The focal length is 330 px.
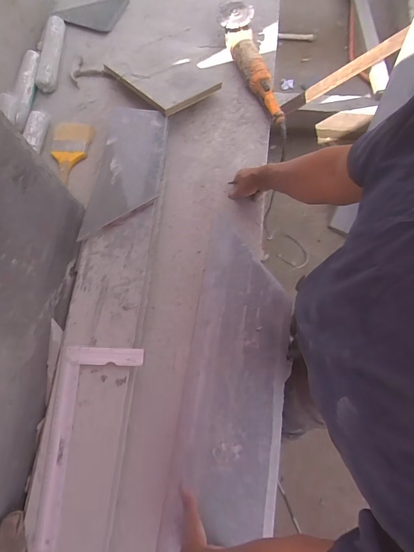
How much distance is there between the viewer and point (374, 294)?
27.6 centimetres

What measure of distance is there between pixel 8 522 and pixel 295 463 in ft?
3.87

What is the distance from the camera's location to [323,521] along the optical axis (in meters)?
1.31

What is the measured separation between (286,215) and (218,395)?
3.980 feet

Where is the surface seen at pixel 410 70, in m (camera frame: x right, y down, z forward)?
(0.739, -0.745, 1.192)

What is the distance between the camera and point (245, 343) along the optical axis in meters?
0.74

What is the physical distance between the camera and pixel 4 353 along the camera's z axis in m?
0.57

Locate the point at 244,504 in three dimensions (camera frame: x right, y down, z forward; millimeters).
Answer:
(75, 455, 654)

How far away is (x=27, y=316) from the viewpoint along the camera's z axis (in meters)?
0.61

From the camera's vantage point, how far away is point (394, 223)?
262mm

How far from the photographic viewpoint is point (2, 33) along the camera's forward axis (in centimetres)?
87.8

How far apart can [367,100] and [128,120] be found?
1379 millimetres

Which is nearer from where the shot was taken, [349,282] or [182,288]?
[349,282]

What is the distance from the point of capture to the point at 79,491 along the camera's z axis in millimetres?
629

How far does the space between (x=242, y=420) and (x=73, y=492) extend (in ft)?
1.16

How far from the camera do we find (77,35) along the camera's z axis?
106.8 centimetres

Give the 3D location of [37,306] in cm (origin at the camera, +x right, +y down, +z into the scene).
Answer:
(-33.4, 6.0, 64.5)

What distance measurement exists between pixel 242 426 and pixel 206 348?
7.07 inches

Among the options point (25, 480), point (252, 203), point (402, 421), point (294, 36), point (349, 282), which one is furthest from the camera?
point (294, 36)

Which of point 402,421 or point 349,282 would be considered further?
point 349,282

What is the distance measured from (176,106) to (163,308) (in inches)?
20.67

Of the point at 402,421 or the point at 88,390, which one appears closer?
the point at 402,421

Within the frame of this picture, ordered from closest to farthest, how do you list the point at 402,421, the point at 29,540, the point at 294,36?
the point at 402,421, the point at 29,540, the point at 294,36
